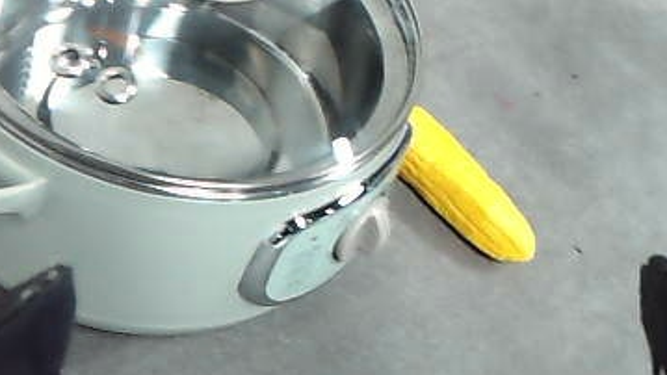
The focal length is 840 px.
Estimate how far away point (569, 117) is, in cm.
67.1
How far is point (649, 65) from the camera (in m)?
0.76
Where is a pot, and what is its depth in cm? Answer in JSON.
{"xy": [156, 99], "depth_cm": 52.3}
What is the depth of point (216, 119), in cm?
52.8
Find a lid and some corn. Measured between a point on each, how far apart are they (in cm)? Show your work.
Lid: pixel (166, 19), depth: about 51.6 cm
Corn: pixel (443, 171), depth: about 53.7 cm
Gap across the image: about 19.6 cm
Depth gap = 53.7 - 51.6 = 2.1 cm
Total distance = sqrt(gap across the image^2 + depth gap^2) = sqrt(19.6^2 + 2.1^2) = 19.7 cm
